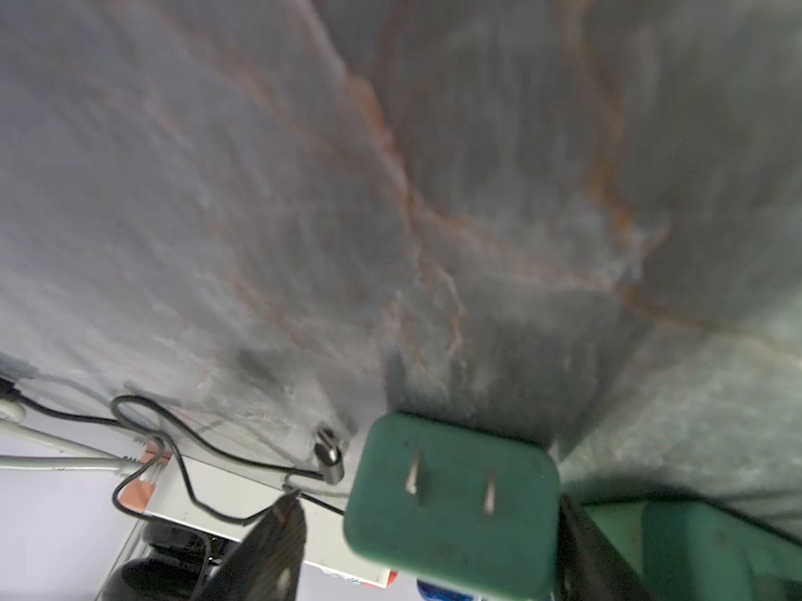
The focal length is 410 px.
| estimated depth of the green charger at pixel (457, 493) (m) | 0.082 |
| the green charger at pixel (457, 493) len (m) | 0.041 |
